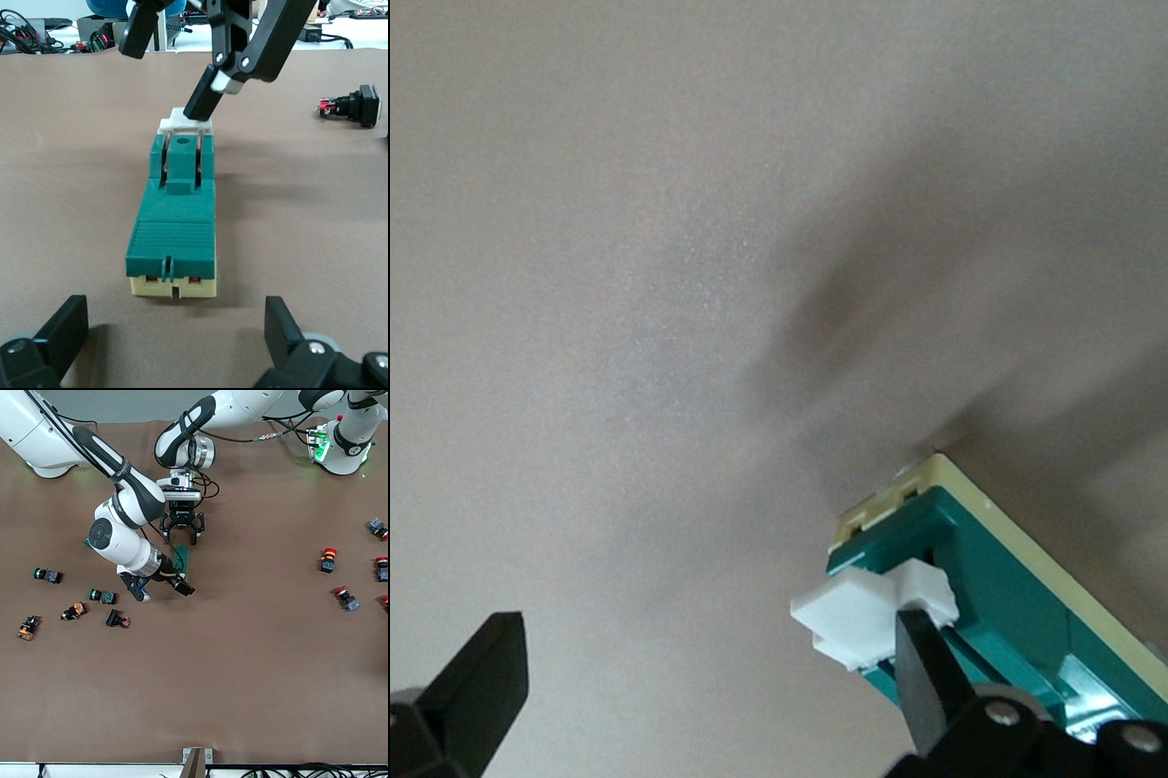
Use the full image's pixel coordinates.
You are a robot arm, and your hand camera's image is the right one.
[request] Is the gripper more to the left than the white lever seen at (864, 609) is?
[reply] yes
